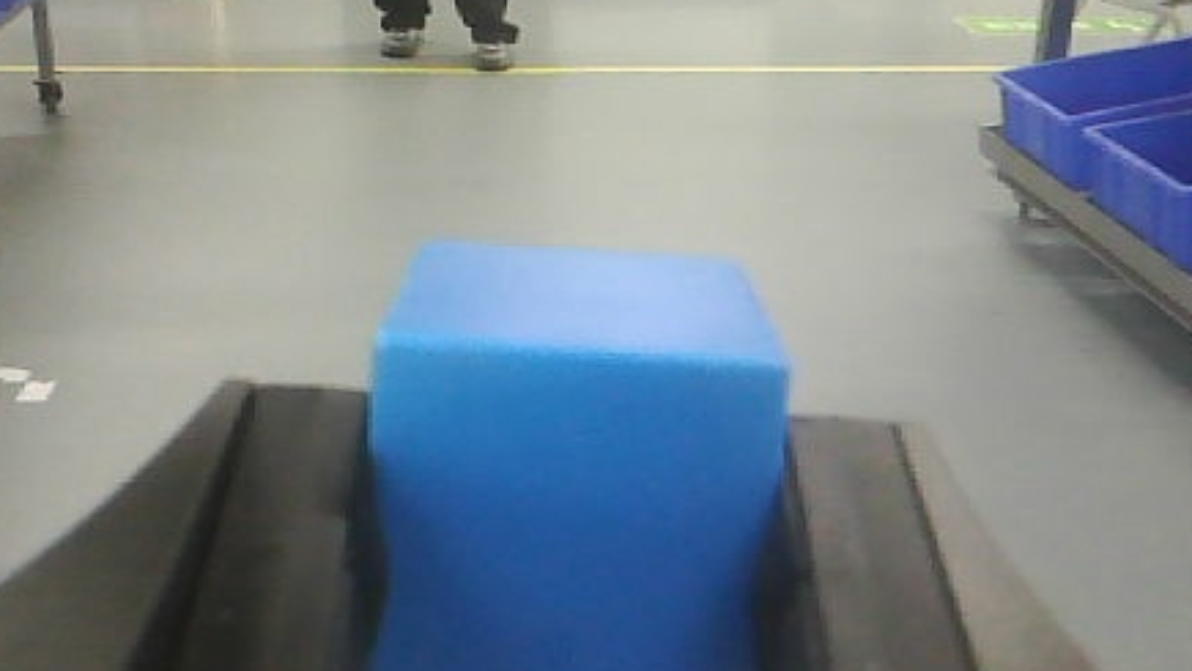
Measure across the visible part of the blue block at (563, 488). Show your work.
Real size ~ 3.1 cm
Edges: (378, 478), (777, 501)
Apparent size = sqrt((777 - 378)**2 + (501 - 478)**2) = 400 px
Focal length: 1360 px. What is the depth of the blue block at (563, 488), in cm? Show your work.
Depth = focal length * real size / apparent size = 1360 * 3.1 / 400 = 10.5 cm
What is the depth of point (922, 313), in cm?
245.9
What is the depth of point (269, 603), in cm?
8.8
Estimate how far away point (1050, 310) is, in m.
2.468
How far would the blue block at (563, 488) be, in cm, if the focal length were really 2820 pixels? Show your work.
Depth = focal length * real size / apparent size = 2820 * 3.1 / 400 = 21.9 cm
